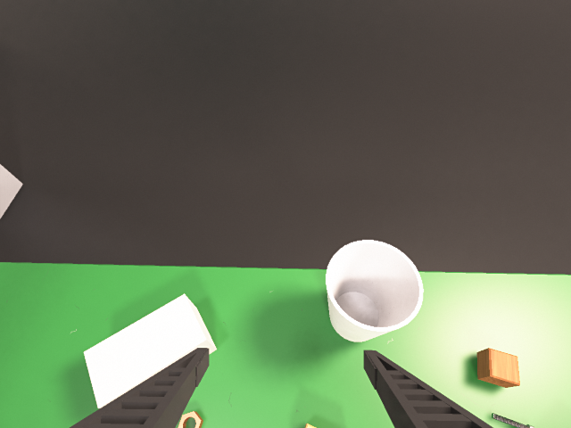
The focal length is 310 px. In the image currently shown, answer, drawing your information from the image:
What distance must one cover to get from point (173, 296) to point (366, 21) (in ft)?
8.04

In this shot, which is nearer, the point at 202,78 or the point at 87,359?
the point at 87,359

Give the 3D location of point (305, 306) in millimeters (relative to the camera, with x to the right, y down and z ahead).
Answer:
(24, 109, 367)

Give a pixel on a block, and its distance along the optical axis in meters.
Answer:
(498, 367), 0.302 meters

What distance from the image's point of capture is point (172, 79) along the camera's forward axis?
1.87 metres

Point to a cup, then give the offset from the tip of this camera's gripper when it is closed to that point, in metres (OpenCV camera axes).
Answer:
[371,290], offset (0.098, 0.016, 0.201)

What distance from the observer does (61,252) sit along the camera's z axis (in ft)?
4.03

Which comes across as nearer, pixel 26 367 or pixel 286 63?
pixel 26 367

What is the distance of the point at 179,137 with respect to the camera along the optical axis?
1.58 metres

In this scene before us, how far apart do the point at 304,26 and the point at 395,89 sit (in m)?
0.90

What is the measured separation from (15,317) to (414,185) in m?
1.36

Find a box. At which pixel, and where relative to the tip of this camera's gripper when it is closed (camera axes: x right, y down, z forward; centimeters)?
(145, 349), offset (-13.4, 5.9, 14.4)

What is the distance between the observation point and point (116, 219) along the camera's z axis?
1.31 m

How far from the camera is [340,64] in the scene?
6.279ft

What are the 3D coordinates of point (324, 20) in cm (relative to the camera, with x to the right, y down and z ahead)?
(27.9, -138.9, 222.8)

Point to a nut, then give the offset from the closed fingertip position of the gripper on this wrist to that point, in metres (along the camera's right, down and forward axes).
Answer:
(188, 416), offset (-0.094, 0.126, 0.147)

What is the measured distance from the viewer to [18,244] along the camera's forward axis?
1254mm

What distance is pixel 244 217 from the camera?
1.30m

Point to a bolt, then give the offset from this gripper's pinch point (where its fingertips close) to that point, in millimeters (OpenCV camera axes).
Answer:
[510,422], offset (214, 127, 142)

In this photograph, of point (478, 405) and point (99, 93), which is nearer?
point (478, 405)

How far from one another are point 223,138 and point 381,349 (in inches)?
55.35

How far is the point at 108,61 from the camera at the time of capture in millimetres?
2003
